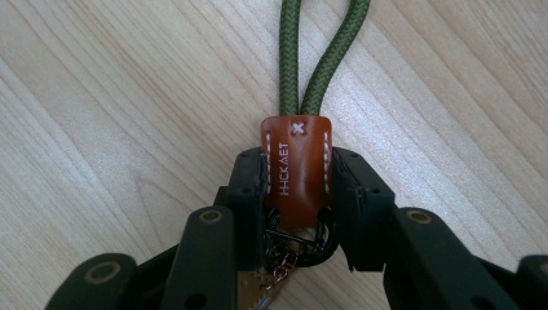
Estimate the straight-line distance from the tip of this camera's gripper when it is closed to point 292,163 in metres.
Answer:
0.030

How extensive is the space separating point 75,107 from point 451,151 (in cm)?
15.0

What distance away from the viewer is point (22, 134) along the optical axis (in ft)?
0.372

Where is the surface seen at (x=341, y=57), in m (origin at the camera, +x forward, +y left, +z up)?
(0.104, -0.025, 0.036)

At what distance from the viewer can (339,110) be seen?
0.360 feet

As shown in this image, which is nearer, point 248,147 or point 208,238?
point 208,238

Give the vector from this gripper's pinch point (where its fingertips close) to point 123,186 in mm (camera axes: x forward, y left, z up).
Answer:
(1, 69, -6)

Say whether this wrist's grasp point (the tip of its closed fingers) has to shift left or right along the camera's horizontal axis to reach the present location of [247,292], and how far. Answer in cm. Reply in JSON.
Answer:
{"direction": "left", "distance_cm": 1.7}

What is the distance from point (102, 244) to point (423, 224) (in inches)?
4.62

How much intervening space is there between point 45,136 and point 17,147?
1.3cm

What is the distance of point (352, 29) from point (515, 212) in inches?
3.77

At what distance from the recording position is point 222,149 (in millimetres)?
111

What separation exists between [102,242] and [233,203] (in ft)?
0.253

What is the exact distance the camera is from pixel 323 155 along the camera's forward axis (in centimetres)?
8.4

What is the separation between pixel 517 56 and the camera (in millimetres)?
107

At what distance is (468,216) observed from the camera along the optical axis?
11.0cm

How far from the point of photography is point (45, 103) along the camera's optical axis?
11.3 cm

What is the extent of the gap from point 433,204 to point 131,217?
4.76 inches

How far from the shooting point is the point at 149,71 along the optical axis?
111mm

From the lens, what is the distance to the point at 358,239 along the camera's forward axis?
0.074 m

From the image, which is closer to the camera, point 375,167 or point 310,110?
point 310,110

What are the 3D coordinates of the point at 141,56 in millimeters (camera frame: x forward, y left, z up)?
(111, 52, 39)

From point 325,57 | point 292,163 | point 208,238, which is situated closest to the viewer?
point 208,238

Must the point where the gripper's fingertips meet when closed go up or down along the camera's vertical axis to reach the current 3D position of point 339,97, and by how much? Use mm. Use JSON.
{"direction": "up", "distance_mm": 29}

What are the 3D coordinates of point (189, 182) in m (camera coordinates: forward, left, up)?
(0.112, 0.034, -0.011)

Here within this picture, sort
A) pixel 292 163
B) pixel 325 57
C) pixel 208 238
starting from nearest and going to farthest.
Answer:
pixel 208 238 → pixel 292 163 → pixel 325 57
